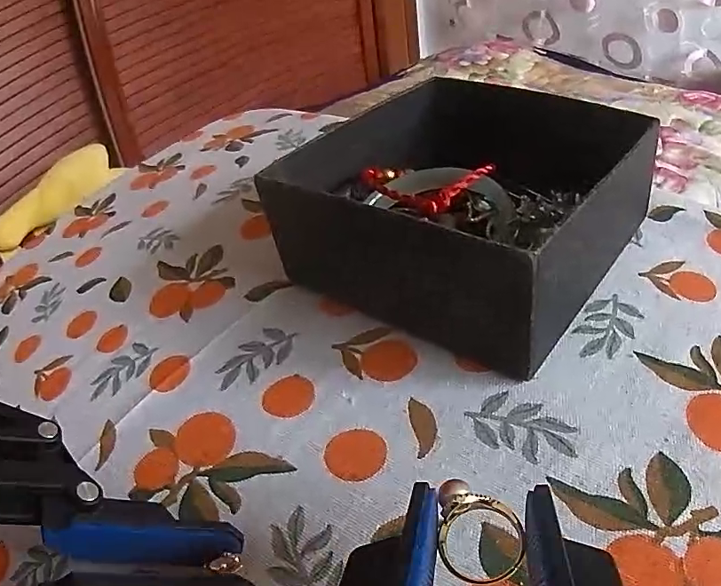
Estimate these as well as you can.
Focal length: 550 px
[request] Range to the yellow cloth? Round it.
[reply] 0.61 meters
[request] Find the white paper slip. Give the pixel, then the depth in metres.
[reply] can't see any white paper slip
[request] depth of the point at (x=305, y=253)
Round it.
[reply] 0.23 meters
